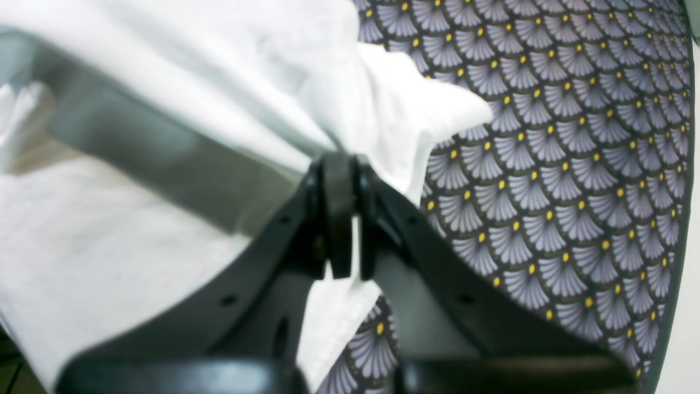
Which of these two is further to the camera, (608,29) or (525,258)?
(608,29)

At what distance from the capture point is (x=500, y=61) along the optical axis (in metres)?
0.221

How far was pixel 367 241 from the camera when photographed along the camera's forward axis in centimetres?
9.5

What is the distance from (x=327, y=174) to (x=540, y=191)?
0.569ft

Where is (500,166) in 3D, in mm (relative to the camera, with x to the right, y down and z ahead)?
(102, -21, 204)

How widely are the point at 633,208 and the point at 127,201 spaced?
1.072 feet

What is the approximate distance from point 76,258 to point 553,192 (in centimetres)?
28.7

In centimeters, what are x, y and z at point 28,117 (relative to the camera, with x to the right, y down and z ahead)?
(-15.7, -3.9, 14.3)

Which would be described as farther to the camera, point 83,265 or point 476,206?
point 476,206

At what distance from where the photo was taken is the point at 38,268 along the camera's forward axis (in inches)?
5.72

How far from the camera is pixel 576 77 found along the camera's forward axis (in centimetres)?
22.9

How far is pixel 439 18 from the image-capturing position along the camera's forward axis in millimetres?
219

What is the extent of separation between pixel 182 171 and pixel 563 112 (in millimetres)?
258

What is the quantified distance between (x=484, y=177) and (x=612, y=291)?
0.374 ft

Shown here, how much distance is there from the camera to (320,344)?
161mm

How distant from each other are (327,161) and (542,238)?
168 millimetres

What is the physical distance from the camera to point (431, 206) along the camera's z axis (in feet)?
0.624

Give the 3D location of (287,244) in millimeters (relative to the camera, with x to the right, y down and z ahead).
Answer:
(-16, 12, 75)

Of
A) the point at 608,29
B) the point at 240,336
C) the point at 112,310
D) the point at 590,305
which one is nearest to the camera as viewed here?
the point at 240,336

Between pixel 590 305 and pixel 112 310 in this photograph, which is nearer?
pixel 112 310

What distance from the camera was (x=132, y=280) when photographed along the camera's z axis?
0.152 meters

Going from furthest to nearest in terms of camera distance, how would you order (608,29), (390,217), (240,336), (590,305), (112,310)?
(608,29) → (590,305) → (112,310) → (390,217) → (240,336)

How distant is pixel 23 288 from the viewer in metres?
0.142
